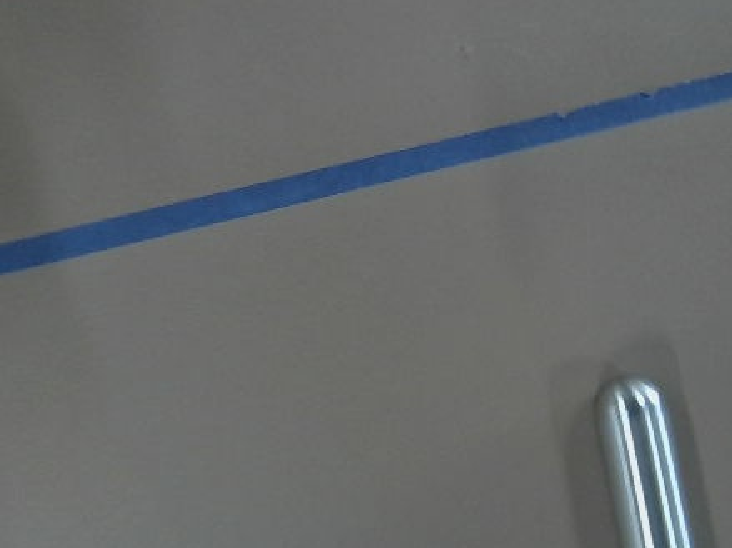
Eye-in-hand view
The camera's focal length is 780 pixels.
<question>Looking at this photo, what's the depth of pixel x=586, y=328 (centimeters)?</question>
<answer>26.8</answer>
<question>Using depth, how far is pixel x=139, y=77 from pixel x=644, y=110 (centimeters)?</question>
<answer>17.3</answer>
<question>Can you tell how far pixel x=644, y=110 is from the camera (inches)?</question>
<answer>10.5</answer>
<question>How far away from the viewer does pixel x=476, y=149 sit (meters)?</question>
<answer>0.266</answer>
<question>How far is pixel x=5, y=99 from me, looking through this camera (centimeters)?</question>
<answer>26.2</answer>
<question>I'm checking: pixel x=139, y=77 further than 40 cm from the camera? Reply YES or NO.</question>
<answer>NO</answer>
